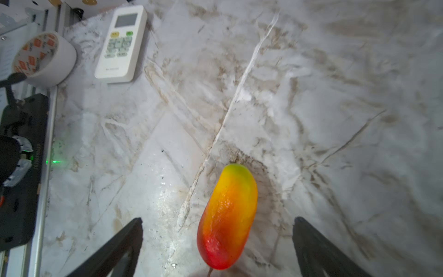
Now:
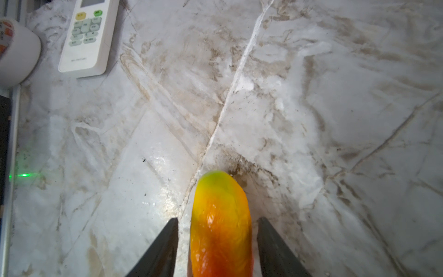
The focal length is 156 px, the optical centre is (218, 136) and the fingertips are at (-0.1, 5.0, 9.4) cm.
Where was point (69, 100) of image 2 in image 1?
[100, 101]
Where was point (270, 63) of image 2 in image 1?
[264, 81]
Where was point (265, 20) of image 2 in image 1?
[262, 48]
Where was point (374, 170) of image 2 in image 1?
[338, 163]
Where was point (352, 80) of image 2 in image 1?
[325, 97]
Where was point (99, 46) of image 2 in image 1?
[130, 60]
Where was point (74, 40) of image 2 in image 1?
[108, 53]
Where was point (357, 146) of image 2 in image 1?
[326, 145]
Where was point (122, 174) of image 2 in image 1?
[143, 161]
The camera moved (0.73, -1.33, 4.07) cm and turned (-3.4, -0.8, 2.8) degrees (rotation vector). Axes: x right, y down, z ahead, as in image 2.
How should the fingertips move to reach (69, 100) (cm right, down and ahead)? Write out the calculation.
Match in image 1: (100, 101)
Lens distortion: small
With the camera's turn undone = (100, 101) rotated by (3.4, 0.8, -2.8) degrees = (100, 97)
Parallax in x = 100 − 69 = 31 px
Pixels from centre = 100 − 218 = -118 px
Depth = (focal length × move right − pixels from centre × move ahead) ÷ parallax = (156 × 0.73 − (-118) × 4.07) ÷ 31 = (113.88 − (-480.26)) ÷ 31 = 594.14 ÷ 31 = 19.2 cm
Right of the camera ≈ -18.4 cm
Down from the camera ≈ -4.1 cm
From the fingertips = (right, down, depth) − fingertips = (-18.4, -4.1, 19.2) − (-0.1, 5.0, 9.4) = (-18.3, -9.1, 9.8) cm
Between the fingers? no
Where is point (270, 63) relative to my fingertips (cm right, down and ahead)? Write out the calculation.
Match in image 1: (264, 81)
Lens distortion: small
With the camera's turn undone = (264, 81) rotated by (3.4, 0.8, -2.8) degrees = (264, 68)
Parallax in x = 264 − 270 = -6 px, too small to triangulate
Depth ≈ 15.3 cm
Right of the camera ≈ 5.2 cm
Down from the camera ≈ -6.7 cm
From the fingertips = (right, down, depth) − fingertips = (5.2, -6.7, 15.3) − (-0.1, 5.0, 9.4) = (5.3, -11.7, 5.9) cm
Between the fingers? no
